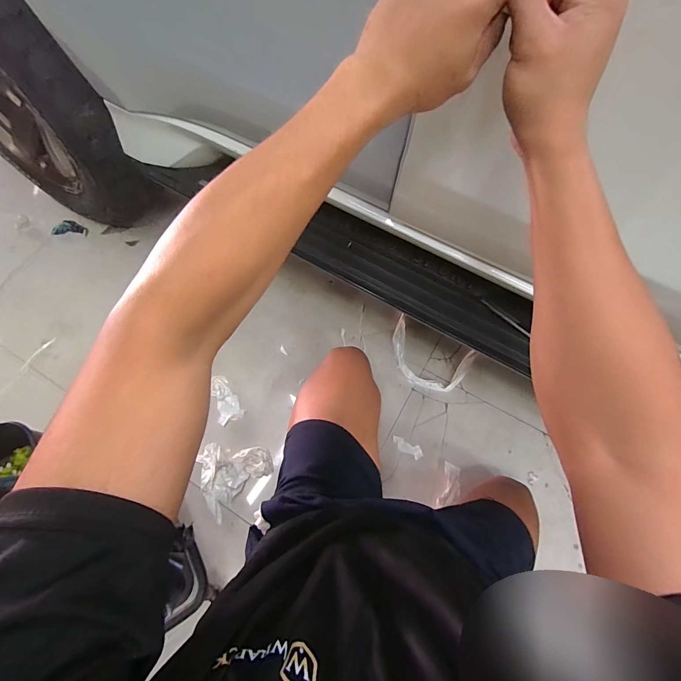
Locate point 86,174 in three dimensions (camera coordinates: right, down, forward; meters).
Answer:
(-0.673, -0.438, 0.911)

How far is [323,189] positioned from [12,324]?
137.1 cm

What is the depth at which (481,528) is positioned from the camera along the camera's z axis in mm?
630

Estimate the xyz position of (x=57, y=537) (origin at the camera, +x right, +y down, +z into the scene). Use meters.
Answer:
(-0.126, 0.088, 0.151)

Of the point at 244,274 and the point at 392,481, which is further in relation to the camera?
the point at 392,481

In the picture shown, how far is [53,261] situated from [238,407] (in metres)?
0.875

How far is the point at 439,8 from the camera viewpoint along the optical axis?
0.784ft

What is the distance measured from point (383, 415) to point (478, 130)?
2.396ft

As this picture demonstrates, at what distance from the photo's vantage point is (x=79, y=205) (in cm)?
112.5

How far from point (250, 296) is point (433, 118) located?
0.336 meters

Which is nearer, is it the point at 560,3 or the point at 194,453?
the point at 194,453

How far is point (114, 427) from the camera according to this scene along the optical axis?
17.7cm

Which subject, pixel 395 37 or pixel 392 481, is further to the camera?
pixel 392 481

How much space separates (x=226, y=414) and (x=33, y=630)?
857 millimetres

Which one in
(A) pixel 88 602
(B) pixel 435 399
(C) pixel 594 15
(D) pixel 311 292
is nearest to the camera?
(A) pixel 88 602

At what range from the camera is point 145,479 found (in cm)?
17.6

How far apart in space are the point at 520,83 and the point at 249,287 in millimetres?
251

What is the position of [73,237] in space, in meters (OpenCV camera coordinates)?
(-0.951, -0.363, 1.221)

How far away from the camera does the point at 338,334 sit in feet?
3.567

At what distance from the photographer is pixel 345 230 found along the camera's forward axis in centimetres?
74.9

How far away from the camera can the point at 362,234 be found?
0.748m

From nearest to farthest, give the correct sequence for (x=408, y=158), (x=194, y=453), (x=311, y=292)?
(x=194, y=453), (x=408, y=158), (x=311, y=292)

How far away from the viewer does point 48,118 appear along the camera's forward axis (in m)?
0.799
